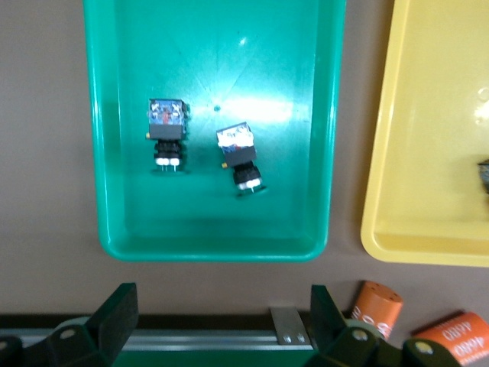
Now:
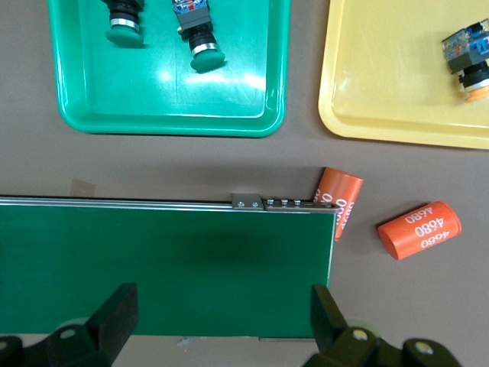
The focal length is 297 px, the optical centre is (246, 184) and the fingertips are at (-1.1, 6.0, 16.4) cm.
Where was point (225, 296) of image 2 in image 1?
out of view
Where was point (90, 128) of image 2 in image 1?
[131, 257]
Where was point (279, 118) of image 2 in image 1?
[321, 247]
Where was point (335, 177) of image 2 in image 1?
[374, 299]
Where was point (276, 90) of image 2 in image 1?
[318, 226]
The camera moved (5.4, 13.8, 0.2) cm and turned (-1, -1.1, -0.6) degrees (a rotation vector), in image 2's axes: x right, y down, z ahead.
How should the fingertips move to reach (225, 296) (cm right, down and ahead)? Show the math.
Same point in image 1: out of view, so can't triangulate
Depth by eye: about 32.4 cm
Right of the camera = (x - centre x) * depth / focal length = (225 - 246) * 32.4 / 297 = -2.3 cm
Down from the camera = (y - centre y) * depth / focal length = (296 - 184) * 32.4 / 297 = 12.2 cm
From the fingertips = (right, down, depth) - fingertips = (-2.3, 12.2, 32.4) - (-1.1, 6.0, 16.4) = (-1.2, 6.2, 16.0) cm
Would the fingertips close on that exact spot? no
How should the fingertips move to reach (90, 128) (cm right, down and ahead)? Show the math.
Same point in image 1: (131, 257)
Lens distortion: small
With the camera's turn undone = (131, 257) rotated by (1, 1.1, 0.6) degrees = (137, 250)
Disparity in y = 250 - 128 = 122 px
Pixels from centre = 250 - 184 = 66 px
Depth = (focal length * move down - pixels from centre * move ahead) / disparity = (297 * 13.8 - 66 * 0.2) / 122 = (4098.6 - 13.2) / 122 = 4085.4 / 122 = 33.5 cm
Right of the camera: about -17.8 cm
Down from the camera: about -6.5 cm
From the fingertips = (right, down, depth) - fingertips = (-17.8, -6.5, 33.5) - (-1.1, 6.0, 16.4) = (-16.7, -12.5, 17.1) cm
Would the fingertips close on that exact spot? no
